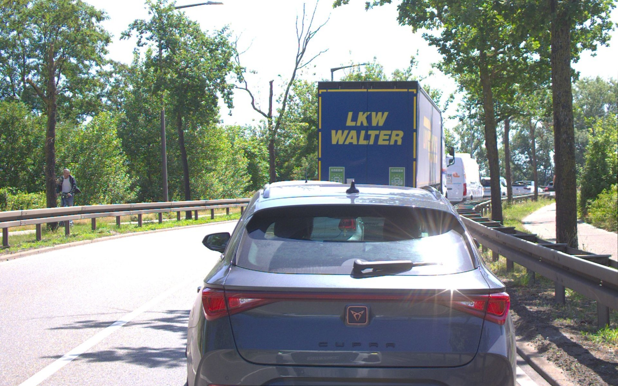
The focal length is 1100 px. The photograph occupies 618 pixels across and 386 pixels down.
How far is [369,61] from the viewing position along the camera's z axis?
200 ft

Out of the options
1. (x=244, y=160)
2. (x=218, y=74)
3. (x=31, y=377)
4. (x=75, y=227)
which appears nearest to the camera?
(x=31, y=377)

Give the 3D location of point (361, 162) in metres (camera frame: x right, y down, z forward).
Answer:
(1.40, -0.67, 28.19)

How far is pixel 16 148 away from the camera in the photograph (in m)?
52.6

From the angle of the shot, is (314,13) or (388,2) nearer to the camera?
(388,2)

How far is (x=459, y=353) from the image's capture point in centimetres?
488

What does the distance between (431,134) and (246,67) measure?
1242 cm

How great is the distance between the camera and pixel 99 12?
63.4 metres

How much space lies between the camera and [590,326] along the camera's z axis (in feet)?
33.1

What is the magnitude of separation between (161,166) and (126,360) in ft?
148

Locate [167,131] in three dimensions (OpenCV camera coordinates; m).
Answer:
(-6.48, -2.69, 51.34)

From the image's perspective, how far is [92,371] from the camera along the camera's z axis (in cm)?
854

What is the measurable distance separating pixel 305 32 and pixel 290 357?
151 ft

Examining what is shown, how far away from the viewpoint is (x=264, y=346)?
5027mm

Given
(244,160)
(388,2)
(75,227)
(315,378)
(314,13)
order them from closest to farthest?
(315,378)
(388,2)
(75,227)
(314,13)
(244,160)

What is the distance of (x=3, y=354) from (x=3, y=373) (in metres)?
0.85

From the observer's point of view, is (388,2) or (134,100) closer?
(388,2)

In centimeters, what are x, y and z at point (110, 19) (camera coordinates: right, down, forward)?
(-1137, -975, 6375)

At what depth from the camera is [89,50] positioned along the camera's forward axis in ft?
208

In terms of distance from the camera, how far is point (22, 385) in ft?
26.3

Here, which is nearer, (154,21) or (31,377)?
(31,377)

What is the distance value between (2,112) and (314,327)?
165ft

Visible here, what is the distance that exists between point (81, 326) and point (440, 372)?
6827 mm
